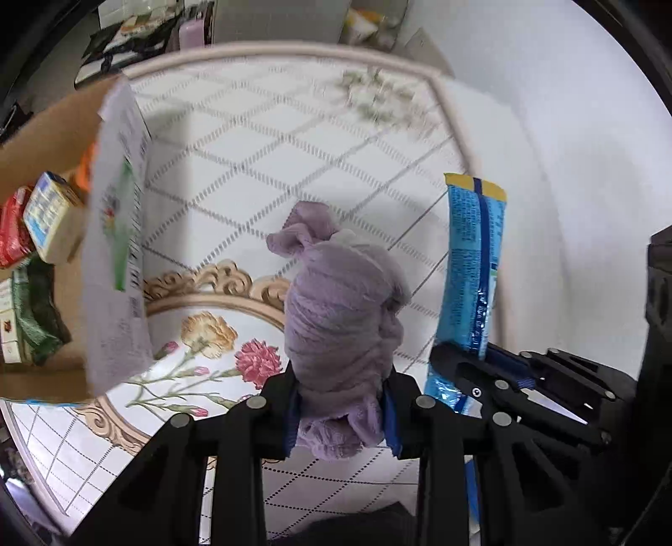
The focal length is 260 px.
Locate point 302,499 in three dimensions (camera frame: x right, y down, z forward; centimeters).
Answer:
(-3.9, 24.3, 21.8)

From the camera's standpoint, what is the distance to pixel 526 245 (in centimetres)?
36.1

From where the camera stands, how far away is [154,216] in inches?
7.68

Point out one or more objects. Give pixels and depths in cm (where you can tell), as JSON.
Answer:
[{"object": "cardboard box", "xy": [38, 125]}, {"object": "rolled purple cloth", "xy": [340, 315], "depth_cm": 9.9}]

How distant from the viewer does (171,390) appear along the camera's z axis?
0.19 meters

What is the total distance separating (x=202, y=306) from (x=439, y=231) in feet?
0.89

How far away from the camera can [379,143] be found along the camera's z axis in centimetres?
27.6

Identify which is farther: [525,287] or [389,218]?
[525,287]

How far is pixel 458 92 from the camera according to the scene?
1.135 feet

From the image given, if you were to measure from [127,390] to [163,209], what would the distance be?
18.2cm

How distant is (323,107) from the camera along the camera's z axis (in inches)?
10.12

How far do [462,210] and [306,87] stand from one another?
0.26m

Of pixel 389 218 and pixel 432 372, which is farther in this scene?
pixel 389 218

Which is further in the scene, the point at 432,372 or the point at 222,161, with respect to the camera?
the point at 222,161

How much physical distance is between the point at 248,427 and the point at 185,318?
0.568 feet

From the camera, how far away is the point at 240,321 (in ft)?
0.72

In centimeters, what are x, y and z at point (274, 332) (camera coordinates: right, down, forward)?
(-5.6, 4.1, 22.7)

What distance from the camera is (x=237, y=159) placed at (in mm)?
224
